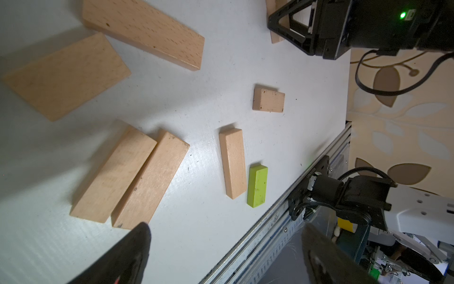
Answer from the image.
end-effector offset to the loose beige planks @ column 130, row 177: 8.1 centimetres left; 0.2 centimetres up; 4.4 centimetres forward.
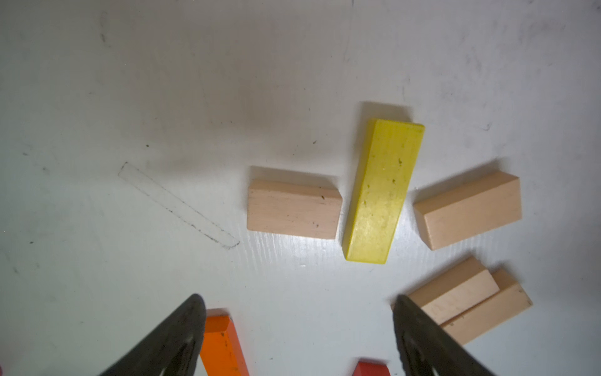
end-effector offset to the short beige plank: 0.2 centimetres left; 1.6 centimetres up; 5.0 centimetres forward.
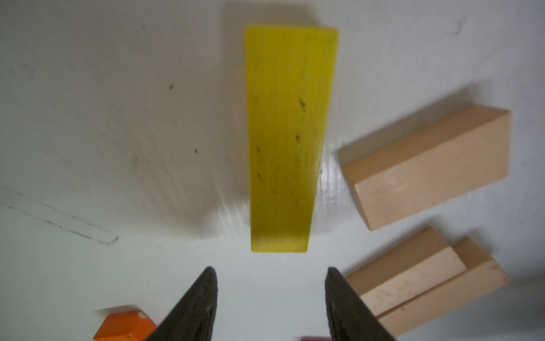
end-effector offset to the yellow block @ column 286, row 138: 0.6 centimetres right; 6.6 centimetres up; 0.5 centimetres forward.
